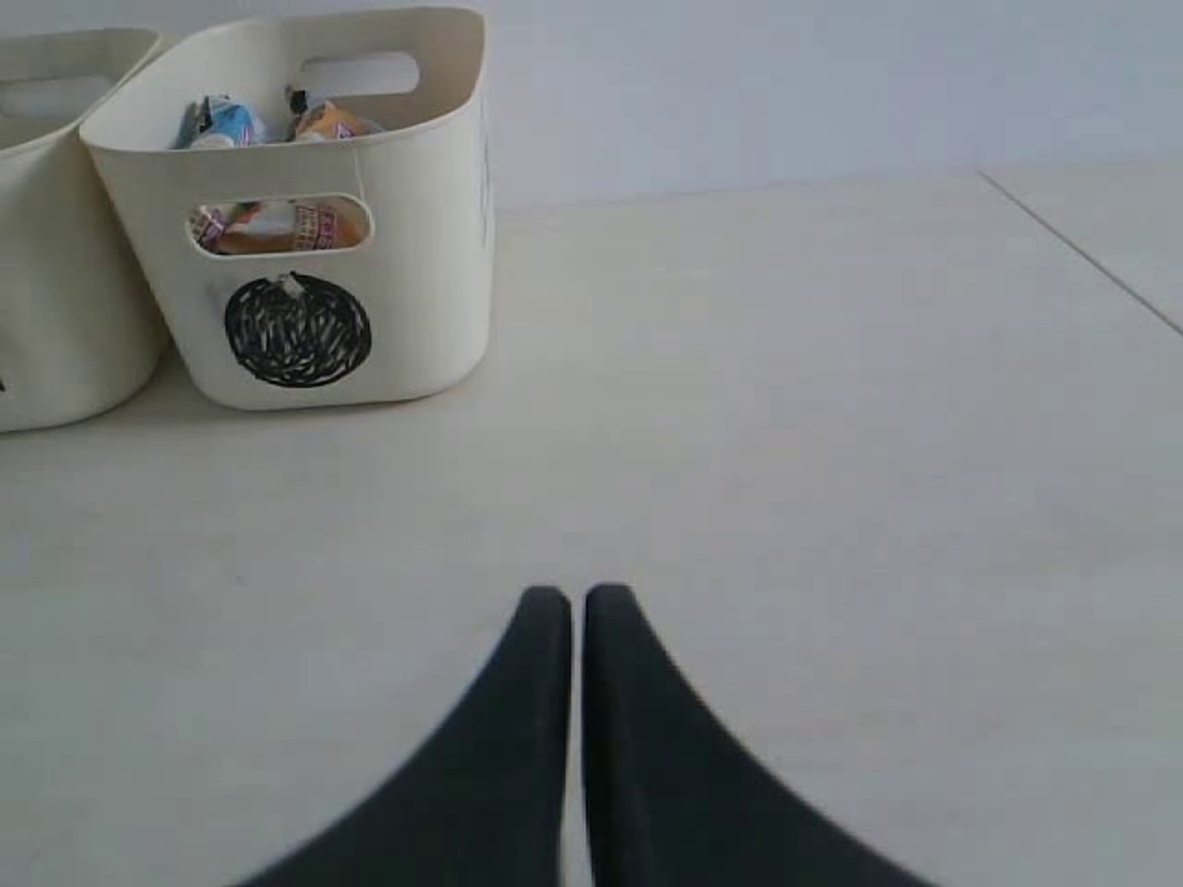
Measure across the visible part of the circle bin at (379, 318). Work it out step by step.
Real span: about 16.6 cm
Edge pixels: (123, 224), (488, 198)
Apparent span = sqrt((488 - 123)^2 + (224 - 198)^2) = 366 px
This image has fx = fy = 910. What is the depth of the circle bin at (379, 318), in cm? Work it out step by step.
Distance = focal length * real span / apparent span = 910 * 16.6 / 366 = 41.3 cm
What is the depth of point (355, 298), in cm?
42.6
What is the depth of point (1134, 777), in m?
0.28
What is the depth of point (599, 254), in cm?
60.3
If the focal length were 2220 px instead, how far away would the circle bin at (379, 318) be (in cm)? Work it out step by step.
Distance = focal length * real span / apparent span = 2220 * 16.6 / 366 = 100.7 cm
